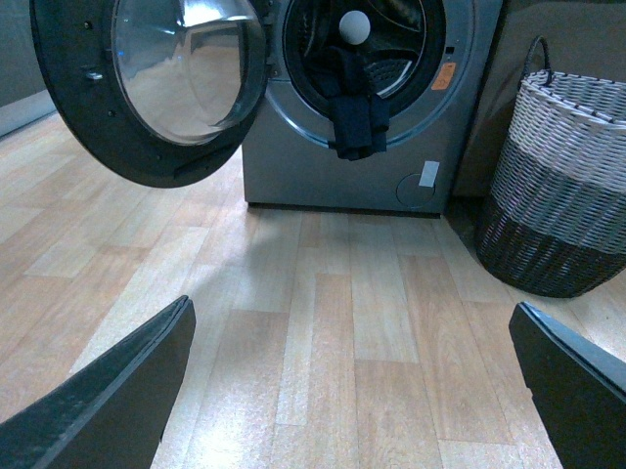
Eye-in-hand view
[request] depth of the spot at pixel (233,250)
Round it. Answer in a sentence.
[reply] It's about 102 cm away.
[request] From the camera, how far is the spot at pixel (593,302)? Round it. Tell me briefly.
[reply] Roughly 94 cm from the viewpoint.
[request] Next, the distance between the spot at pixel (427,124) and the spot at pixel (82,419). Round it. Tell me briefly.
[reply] Roughly 99 cm in a straight line.
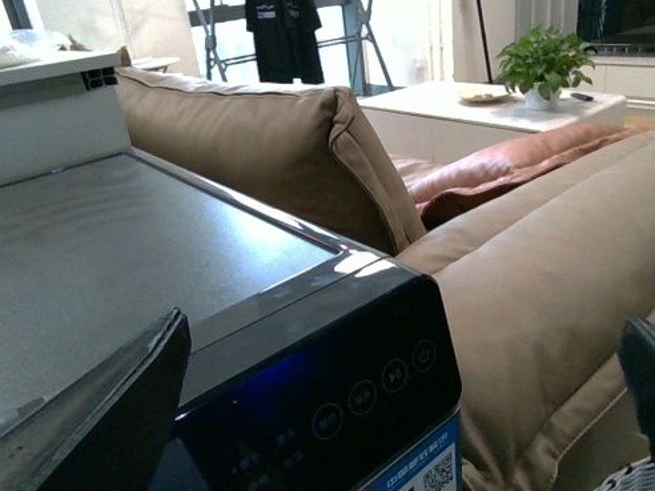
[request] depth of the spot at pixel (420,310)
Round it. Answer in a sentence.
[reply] It's about 29 cm away.
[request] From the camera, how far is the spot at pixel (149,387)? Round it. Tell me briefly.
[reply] Roughly 9 cm from the viewpoint.
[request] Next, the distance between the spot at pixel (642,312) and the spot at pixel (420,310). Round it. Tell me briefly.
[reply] Roughly 39 cm in a straight line.
